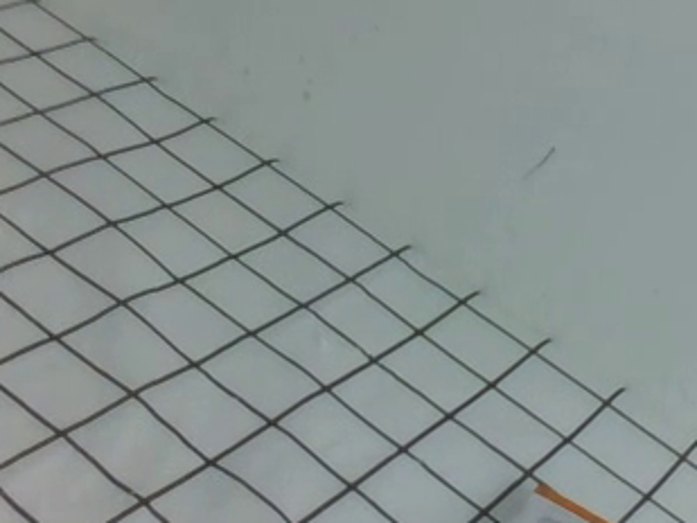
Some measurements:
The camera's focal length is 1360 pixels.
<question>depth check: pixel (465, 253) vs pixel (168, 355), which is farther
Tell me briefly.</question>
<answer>Probably pixel (465, 253).</answer>
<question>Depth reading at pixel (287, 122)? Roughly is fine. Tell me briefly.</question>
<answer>Around 0.78 meters.</answer>
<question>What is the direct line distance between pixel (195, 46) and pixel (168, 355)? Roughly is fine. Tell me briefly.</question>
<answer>Looks like 0.23 meters.</answer>
